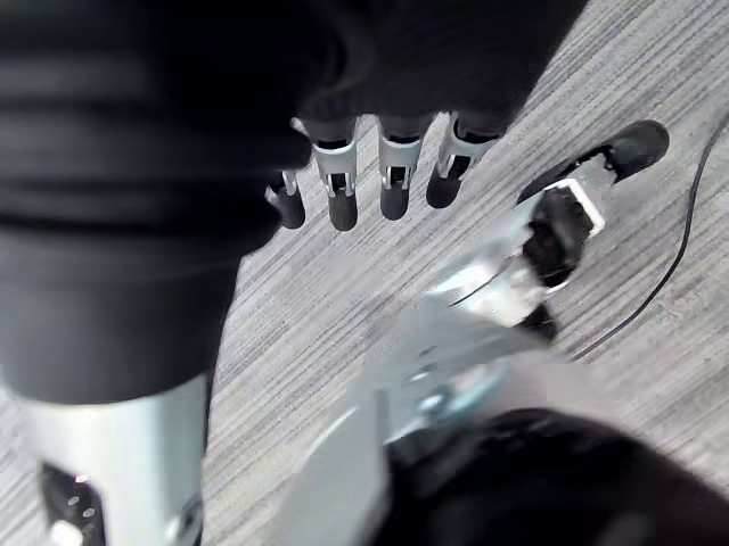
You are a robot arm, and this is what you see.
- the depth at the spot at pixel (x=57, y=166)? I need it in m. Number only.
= 0.039
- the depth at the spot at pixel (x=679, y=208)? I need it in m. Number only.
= 0.481
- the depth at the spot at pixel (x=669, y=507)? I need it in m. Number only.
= 0.093
